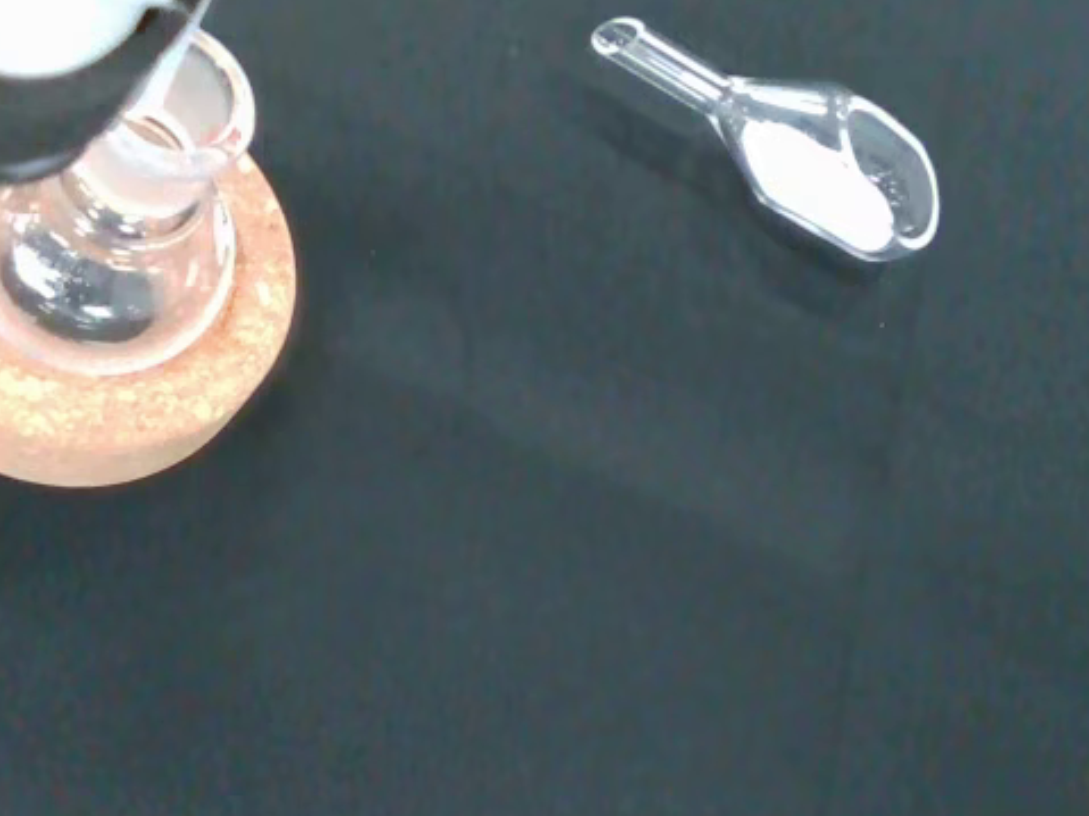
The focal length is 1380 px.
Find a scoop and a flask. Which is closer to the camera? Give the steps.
Scoop: at (801, 144), depth ≈ 37.0 cm
Flask: at (94, 244), depth ≈ 24.4 cm
Depths: 24.4 < 37.0
Closer to the camera: flask
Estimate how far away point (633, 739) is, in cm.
31.9
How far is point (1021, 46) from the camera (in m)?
0.43
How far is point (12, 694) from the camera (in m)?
0.27
